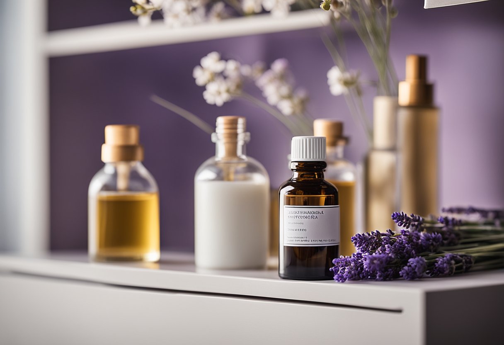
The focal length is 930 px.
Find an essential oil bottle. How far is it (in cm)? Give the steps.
Location: (308, 214)
Edges: (307, 280), (309, 137)
Size in pixels = √((309 − 307)² + (280 − 137)²) = 143 px
True size ≈ 8.2 cm
Depth = focal length × true size ÷ size in pixels = 930 × 8.2 ÷ 143 = 53.3 cm
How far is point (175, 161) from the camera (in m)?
0.811
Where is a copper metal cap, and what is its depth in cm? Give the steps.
Location: (415, 83)
Edges: (415, 105), (416, 55)
Size in pixels = √((416 − 415)² + (105 − 55)²) = 50 px
True size ≈ 3.3 cm
Depth = focal length × true size ÷ size in pixels = 930 × 3.3 ÷ 50 = 61.4 cm
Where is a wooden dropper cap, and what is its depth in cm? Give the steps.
Location: (122, 144)
Edges: (101, 149), (139, 139)
Size in pixels = √((139 − 101)² + (149 − 139)²) = 39 px
True size ≈ 2.7 cm
Depth = focal length × true size ÷ size in pixels = 930 × 2.7 ÷ 39 = 64.4 cm
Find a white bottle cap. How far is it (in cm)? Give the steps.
Location: (308, 149)
Edges: (290, 151), (325, 147)
Size in pixels = √((325 − 290)² + (151 − 147)²) = 35 px
True size ≈ 2.0 cm
Depth = focal length × true size ÷ size in pixels = 930 × 2.0 ÷ 35 = 53.1 cm
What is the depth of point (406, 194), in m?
0.626
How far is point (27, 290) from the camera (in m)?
0.641
